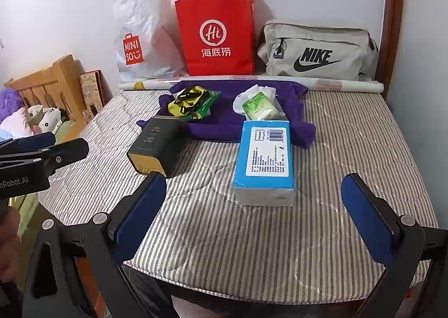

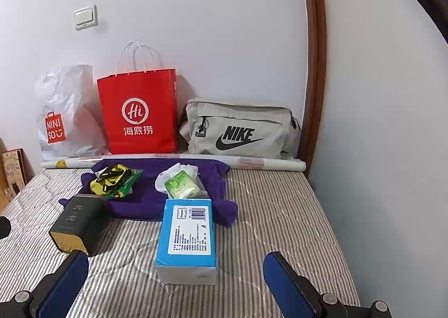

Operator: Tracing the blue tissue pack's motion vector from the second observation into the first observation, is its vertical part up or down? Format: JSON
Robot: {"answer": "up"}
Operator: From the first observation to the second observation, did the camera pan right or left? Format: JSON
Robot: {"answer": "right"}
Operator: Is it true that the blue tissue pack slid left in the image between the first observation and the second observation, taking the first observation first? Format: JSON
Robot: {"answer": "yes"}
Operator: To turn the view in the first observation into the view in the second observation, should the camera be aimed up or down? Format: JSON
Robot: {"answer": "up"}
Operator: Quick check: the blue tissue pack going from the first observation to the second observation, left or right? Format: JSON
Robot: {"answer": "left"}
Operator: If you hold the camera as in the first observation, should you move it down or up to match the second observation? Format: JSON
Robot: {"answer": "up"}
